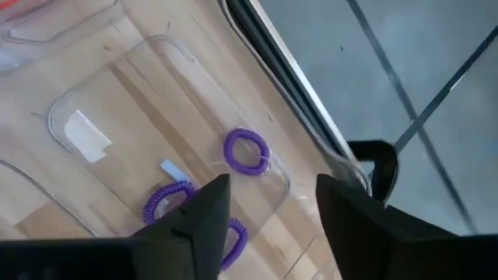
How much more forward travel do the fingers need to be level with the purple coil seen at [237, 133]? 6.9 in
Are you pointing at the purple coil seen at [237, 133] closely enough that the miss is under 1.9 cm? no
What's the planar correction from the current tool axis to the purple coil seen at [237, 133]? left 1.1 in / down 1.4 in
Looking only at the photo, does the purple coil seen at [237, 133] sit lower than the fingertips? no
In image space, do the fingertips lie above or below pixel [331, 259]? above
